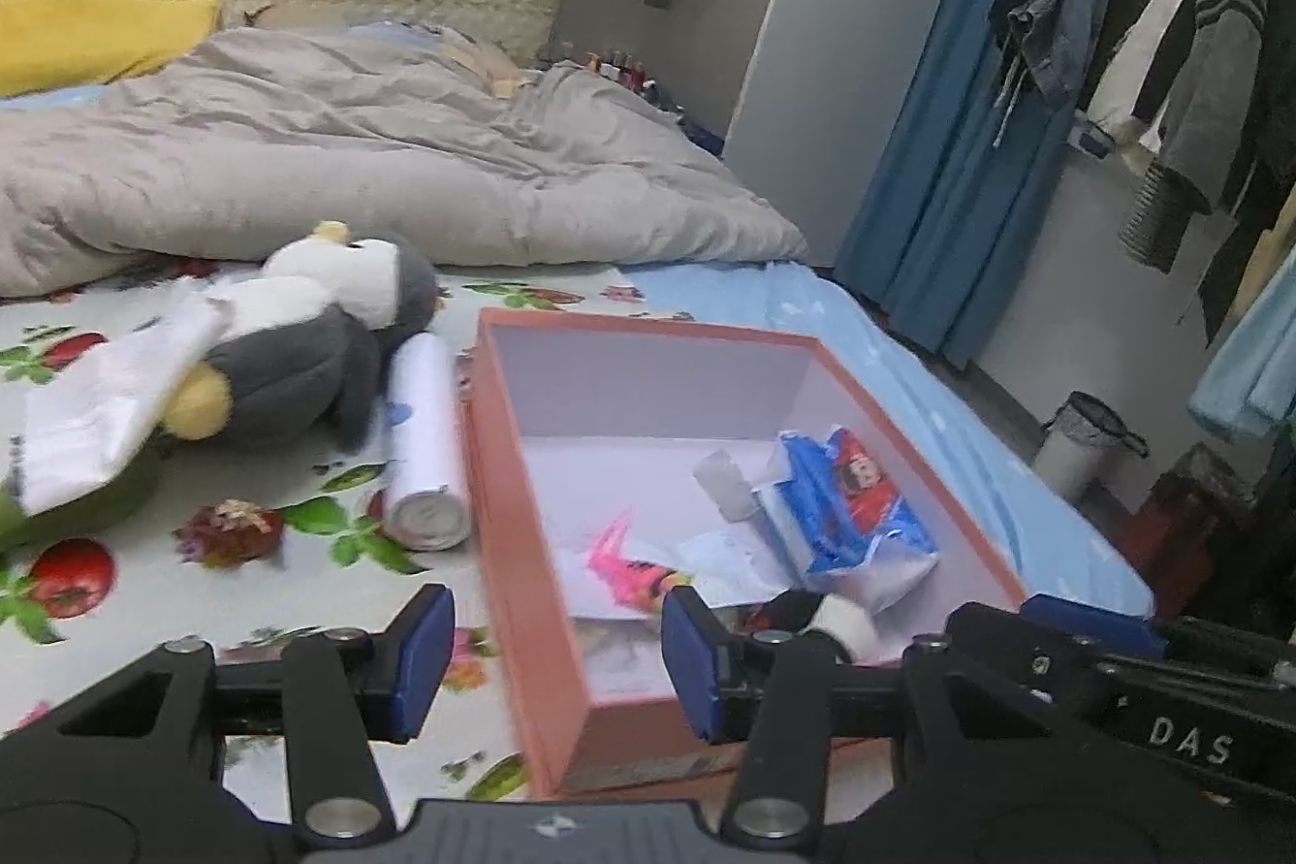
The side of the image the blue snack packet must move toward to reach the white tissue is the left.
Against the blue snack packet, in depth from the camera, the yellow pillow at (87, 34) is farther.
To reach the grey-and-white plush penguin, the blue snack packet would have to move horizontally in the image, toward the left.
